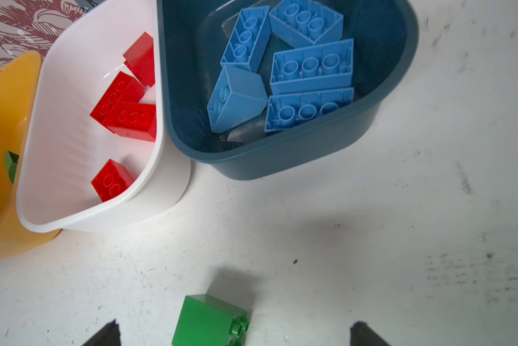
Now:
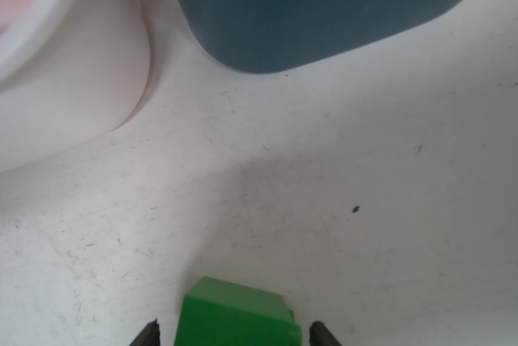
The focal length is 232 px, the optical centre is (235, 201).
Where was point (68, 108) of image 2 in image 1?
[148, 203]
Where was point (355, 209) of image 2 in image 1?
[295, 261]
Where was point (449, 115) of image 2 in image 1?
[359, 205]
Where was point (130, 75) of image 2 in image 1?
[177, 184]
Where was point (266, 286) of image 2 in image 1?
[239, 304]
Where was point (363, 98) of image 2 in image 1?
[305, 193]
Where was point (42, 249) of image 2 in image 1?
[130, 269]
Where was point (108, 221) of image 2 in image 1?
[162, 257]
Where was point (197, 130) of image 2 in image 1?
[211, 209]
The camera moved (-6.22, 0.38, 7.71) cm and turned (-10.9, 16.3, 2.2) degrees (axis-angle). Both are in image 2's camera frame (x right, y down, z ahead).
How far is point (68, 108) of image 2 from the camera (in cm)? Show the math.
In image 1: (148, 203)
Lens distortion: small, but non-square pixels can throw off triangulation
Estimated depth ~ 8.6 cm
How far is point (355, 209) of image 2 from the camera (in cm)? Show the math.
In image 1: (295, 261)
Lens distortion: small
Without the rotation = (295, 261) rotated by (10.9, -16.3, -2.2) degrees = (228, 213)
Shift in x = 228 - 355 = -127 px
Pixels from centre = 228 - 235 = -7 px
Depth = (focal length * move right - pixels from centre * move ahead) / shift = (232 * (-6.22) - (-7) * 7.71) / (-127) = (-1443.04 - (-53.97)) / (-127) = -1389.07 / (-127) = 10.9 cm
